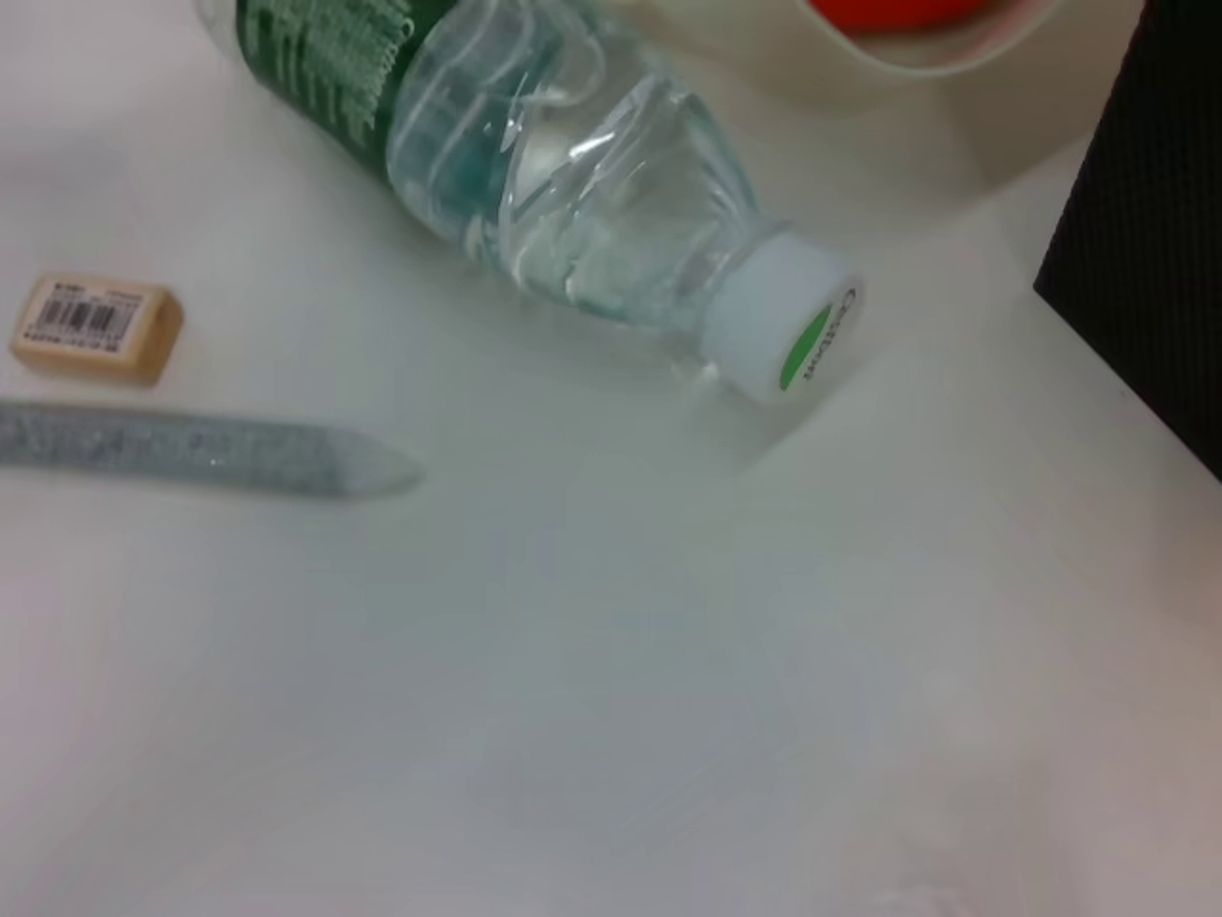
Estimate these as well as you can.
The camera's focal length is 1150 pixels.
**Give your best guess for how wide the small tan eraser seen at x=111, y=329 is.**
23 millimeters

**What's the spatial distance between the small tan eraser seen at x=111, y=329 and the bottle seen at x=524, y=123?**
111 millimeters

